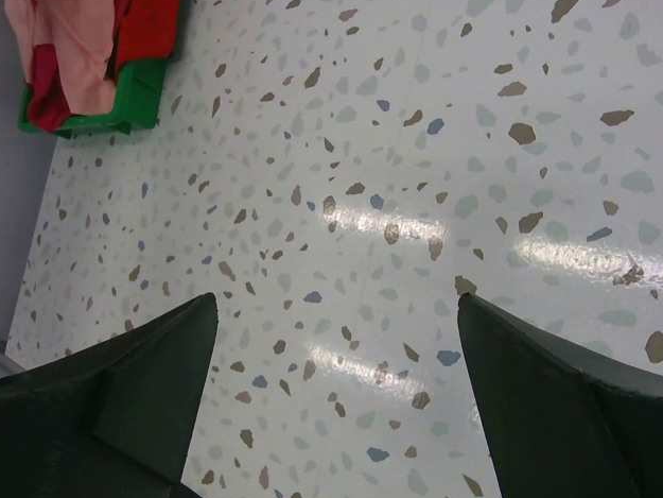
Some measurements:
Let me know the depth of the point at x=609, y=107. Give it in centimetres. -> 29.2
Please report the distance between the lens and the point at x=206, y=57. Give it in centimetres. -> 51.9
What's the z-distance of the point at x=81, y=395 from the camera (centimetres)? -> 7.2
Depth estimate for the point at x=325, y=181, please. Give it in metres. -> 0.406
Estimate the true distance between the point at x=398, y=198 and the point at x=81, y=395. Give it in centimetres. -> 31.8
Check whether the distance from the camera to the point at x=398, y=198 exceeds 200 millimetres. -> Yes
